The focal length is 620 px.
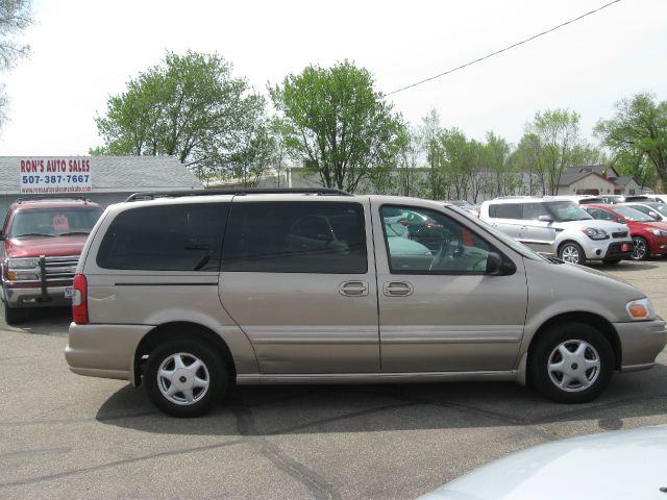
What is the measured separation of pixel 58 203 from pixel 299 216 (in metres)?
7.54

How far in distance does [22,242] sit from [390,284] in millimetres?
7437

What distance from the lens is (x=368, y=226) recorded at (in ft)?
16.6

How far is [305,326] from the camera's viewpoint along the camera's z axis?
4898mm

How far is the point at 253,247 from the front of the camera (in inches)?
199

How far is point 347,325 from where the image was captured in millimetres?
4895

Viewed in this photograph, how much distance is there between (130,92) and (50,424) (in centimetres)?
4900

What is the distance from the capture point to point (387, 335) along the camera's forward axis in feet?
16.0

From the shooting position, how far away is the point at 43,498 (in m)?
3.65

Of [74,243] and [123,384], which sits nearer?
[123,384]

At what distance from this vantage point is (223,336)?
16.1 feet

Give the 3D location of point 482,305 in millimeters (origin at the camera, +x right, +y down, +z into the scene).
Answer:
(1180, 443, 4914)

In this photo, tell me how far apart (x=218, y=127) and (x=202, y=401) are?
49060mm

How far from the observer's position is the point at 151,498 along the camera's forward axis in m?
3.61

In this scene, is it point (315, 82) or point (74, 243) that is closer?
point (74, 243)

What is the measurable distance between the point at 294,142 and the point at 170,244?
4831cm

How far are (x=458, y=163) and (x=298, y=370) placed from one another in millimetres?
62258

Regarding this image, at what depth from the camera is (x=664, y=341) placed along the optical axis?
200 inches

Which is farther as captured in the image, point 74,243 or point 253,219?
point 74,243

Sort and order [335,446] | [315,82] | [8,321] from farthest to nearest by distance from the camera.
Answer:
[315,82], [8,321], [335,446]

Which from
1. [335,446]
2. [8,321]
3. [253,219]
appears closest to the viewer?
[335,446]

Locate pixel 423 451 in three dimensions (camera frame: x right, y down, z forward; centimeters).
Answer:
(61, 136, 418)

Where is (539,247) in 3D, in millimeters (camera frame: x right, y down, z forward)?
(5168, -65, 15523)
